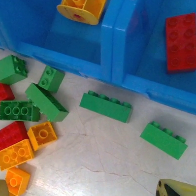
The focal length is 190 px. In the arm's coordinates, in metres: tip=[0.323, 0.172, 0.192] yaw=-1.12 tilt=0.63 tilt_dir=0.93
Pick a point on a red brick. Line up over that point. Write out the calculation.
Red brick: at (180, 41)
Spot straight below the gripper: (123, 154)
Offset right in the image: about 0.073 m
Offset up in the image: about 0.132 m
Image right, in the arm's axes = (cos(yaw), sin(yaw)) = (cos(-1.12), sin(-1.12)) = (0.436, -0.900)
Image up, in the arm's axes = (-sin(yaw), cos(yaw)) = (0.900, 0.436)
Move = offset right * image right + offset up * image up = 0.073 * (0.436, -0.900) + 0.132 * (0.900, 0.436) = (0.151, -0.008) m
Target = tip + move = (0.323, 0.172) + (0.151, -0.008) = (0.474, 0.164) m
Distance to move = sqrt(0.151^2 + (-0.008)^2) = 0.151 m
Lined up before moving (within 0.02 m)? 0.151 >= 0.02, so no
